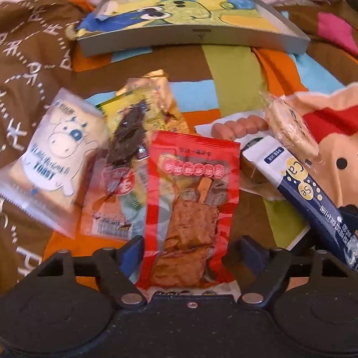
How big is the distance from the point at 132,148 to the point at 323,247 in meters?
0.188

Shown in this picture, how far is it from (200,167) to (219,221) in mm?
44

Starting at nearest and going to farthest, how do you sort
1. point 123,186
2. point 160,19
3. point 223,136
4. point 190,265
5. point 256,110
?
point 190,265, point 123,186, point 223,136, point 256,110, point 160,19

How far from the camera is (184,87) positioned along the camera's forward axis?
0.755ft

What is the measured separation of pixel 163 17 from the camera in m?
0.290

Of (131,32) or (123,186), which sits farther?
(131,32)

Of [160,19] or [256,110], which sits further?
[160,19]

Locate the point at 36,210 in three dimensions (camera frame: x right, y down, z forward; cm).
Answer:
(-12.3, 2.5, 14.4)

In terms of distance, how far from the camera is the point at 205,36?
9.11 inches

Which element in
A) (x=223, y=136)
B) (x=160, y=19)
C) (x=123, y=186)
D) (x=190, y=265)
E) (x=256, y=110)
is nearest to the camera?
(x=190, y=265)

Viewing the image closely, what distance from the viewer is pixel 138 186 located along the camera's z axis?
0.166 meters

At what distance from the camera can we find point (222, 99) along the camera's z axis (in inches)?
9.20

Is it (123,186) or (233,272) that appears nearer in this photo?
(233,272)

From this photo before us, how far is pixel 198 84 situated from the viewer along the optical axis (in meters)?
0.233

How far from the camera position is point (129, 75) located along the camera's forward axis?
23.9 centimetres

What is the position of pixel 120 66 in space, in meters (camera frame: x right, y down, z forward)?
(-0.084, -0.157, 0.250)

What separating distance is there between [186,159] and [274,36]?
0.803 feet

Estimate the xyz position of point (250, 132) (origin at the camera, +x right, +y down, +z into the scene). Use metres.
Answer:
(0.073, -0.049, 0.201)

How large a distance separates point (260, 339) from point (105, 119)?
208mm

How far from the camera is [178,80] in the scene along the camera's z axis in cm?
23.2

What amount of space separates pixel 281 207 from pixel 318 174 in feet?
0.227

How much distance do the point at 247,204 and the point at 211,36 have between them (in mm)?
228

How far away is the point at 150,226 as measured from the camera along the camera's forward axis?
0.491ft
